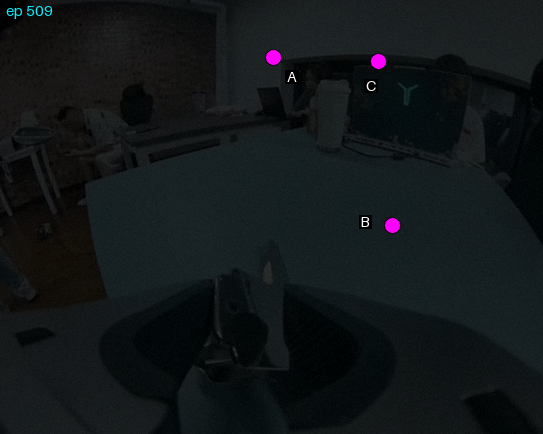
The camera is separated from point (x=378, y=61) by 127 cm.
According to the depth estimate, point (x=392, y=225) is 25 cm from the camera.
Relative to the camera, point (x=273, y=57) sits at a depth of 169 cm.
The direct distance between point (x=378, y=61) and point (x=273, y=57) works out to 113 cm.
